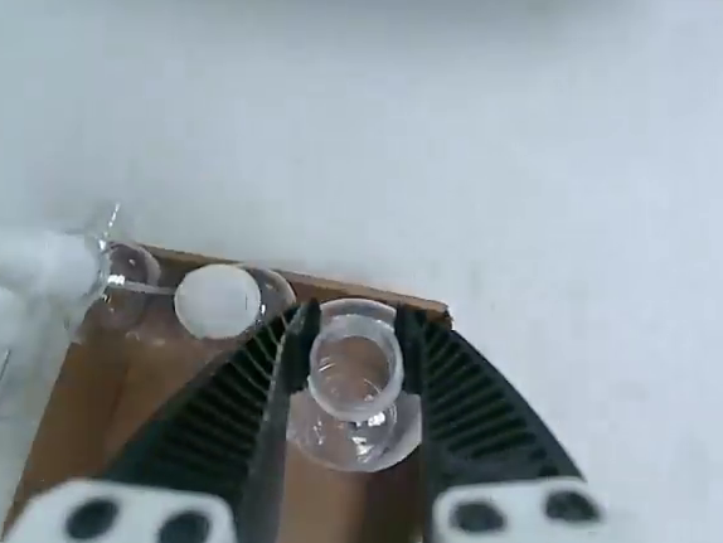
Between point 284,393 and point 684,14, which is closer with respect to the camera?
point 284,393

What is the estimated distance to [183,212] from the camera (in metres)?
0.33

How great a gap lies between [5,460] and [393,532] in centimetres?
19.5

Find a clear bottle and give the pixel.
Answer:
(348, 392)

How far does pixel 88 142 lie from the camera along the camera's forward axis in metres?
0.35

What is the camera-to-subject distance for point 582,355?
0.939 ft

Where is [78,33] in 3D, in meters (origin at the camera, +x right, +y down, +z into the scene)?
(-0.189, -0.159, 0.377)

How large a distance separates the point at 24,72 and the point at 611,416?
40.3 centimetres

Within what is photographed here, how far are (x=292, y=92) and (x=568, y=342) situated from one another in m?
0.21

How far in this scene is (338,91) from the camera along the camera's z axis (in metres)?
0.35

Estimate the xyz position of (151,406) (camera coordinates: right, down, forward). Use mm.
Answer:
(-106, 68, 292)

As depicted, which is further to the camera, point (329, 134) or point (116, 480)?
point (329, 134)

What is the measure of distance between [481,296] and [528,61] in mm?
153

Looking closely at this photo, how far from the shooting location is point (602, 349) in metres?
0.29

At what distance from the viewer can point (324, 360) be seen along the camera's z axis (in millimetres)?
135

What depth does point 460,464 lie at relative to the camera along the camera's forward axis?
0.283ft

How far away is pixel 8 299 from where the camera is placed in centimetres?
31.7
